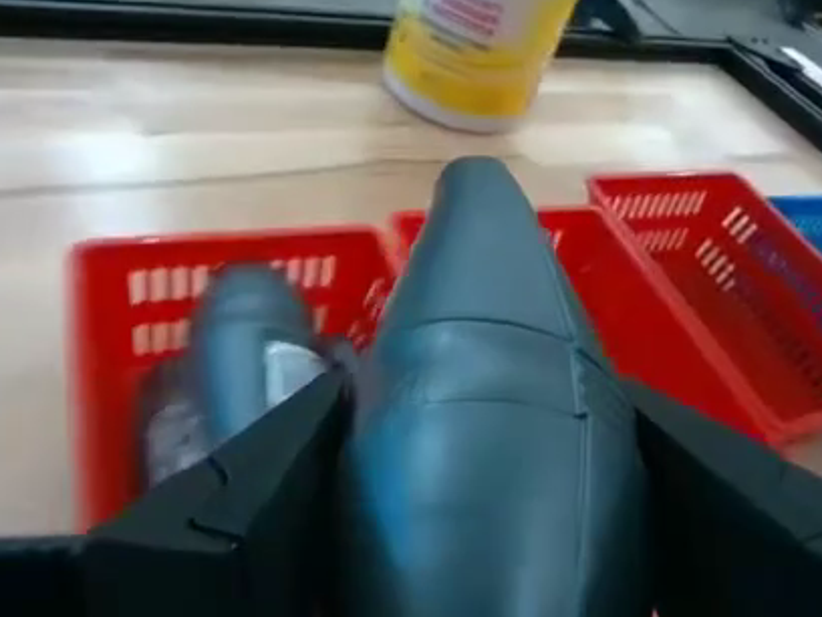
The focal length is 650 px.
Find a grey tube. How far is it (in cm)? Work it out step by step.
Position in the image: (470, 327)
Edges: (357, 402), (629, 402)
Apparent size = 629 - 357 = 272 px
Real size ~ 3.6 cm
Depth = focal length * real size / apparent size = 650 * 3.6 / 272 = 8.6 cm
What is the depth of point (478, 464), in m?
0.073
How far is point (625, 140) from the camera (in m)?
0.489
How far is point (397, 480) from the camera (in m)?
0.075
